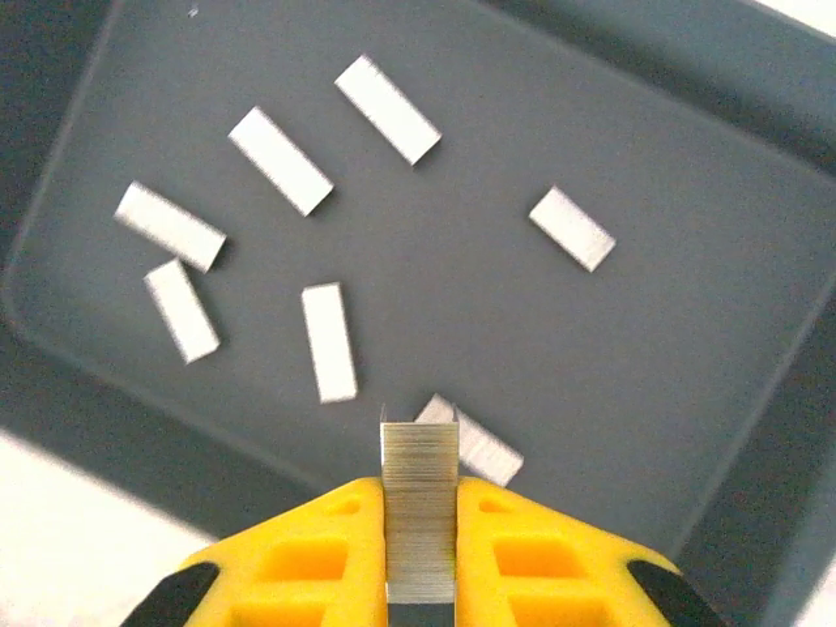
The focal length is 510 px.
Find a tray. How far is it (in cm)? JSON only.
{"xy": [628, 375], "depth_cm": 16.8}
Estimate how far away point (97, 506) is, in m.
0.186
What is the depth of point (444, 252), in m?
0.167
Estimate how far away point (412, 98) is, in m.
0.163
